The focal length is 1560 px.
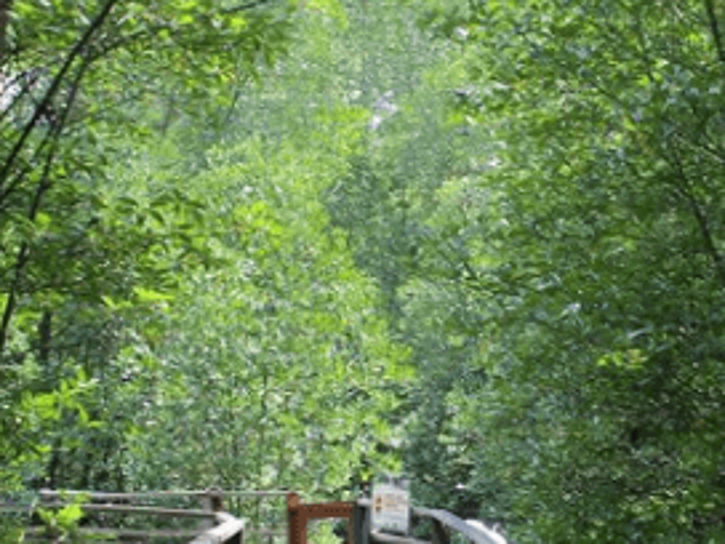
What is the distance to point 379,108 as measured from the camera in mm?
38709

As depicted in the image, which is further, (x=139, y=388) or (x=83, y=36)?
(x=139, y=388)

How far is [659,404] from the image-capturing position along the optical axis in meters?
8.06

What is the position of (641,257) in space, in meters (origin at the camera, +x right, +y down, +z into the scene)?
(1.43, -0.07, 7.99)

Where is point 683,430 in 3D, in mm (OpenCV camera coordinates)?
(1685, 833, 8151)

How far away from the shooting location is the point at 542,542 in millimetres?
10688

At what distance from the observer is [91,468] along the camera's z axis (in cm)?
2474

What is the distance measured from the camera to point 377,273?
115 feet

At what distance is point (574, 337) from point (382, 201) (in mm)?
27304

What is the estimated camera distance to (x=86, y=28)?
21.5ft

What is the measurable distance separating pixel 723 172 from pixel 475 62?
3371mm

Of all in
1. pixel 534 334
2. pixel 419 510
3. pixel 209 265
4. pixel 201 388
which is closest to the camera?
pixel 209 265

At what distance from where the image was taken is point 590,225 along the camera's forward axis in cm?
850

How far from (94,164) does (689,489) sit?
3.99 metres

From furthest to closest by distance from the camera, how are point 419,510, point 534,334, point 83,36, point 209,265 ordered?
point 419,510
point 534,334
point 209,265
point 83,36

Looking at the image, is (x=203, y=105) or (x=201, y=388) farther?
(x=201, y=388)

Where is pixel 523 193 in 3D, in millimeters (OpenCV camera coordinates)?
(1017, -495, 9846)

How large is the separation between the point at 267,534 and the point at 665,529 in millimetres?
13932

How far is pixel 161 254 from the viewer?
7.18 m

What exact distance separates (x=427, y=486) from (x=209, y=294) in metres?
10.9

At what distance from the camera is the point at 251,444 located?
22.1 metres

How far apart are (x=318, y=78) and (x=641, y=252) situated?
82.3 feet

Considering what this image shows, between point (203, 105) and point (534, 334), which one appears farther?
point (534, 334)
